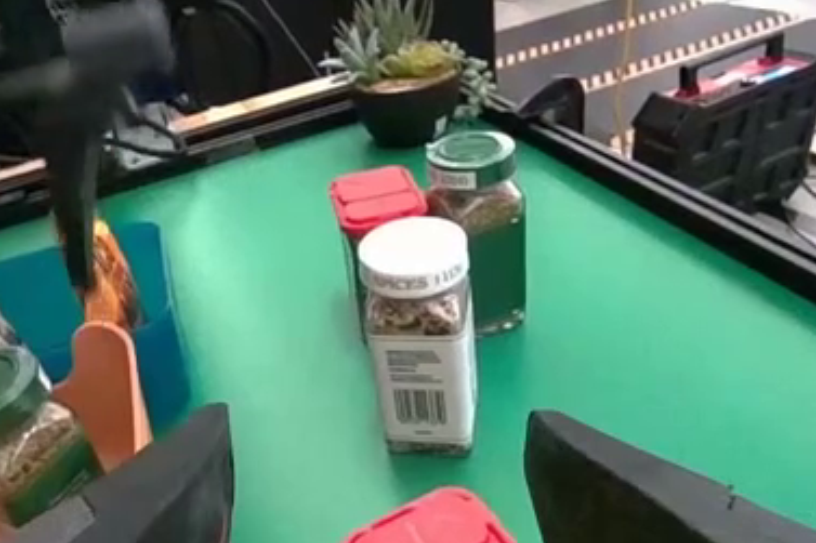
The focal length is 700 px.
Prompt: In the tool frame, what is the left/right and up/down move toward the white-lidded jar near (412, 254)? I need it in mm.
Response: To line the gripper up with the white-lidded jar near (412, 254) in its own frame, it should move 27 millimetres right and 21 millimetres down.

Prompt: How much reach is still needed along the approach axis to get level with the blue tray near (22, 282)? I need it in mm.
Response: In the gripper's forward direction, the gap from the tips to the blue tray near (22, 282) measures 335 millimetres.

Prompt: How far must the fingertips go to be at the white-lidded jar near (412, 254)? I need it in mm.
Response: The gap from the gripper tips to the white-lidded jar near (412, 254) is around 183 millimetres.

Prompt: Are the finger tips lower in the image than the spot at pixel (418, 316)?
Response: Yes.

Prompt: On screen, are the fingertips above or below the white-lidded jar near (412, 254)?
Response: The fingertips appear below the white-lidded jar near (412, 254) in the image.

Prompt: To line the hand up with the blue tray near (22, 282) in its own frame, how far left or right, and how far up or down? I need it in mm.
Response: Aligning the claw with the blue tray near (22, 282) in the gripper's own frame takes 201 millimetres left and 83 millimetres down.

